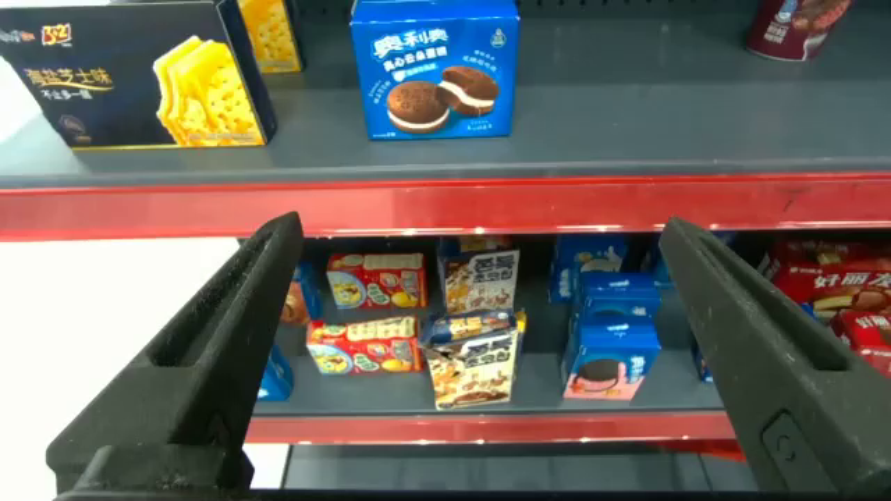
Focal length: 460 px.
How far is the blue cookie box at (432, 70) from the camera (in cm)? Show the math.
True span ~ 10.1 cm
Edge pixels: (358, 70), (515, 70)
Span in the image = 515 - 358 = 157 px
Distance = focal length * true span / span in the image = 460 * 10.1 / 157 = 29.6 cm
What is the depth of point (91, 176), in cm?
31.8
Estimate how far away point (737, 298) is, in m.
0.092
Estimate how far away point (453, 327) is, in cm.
52.5
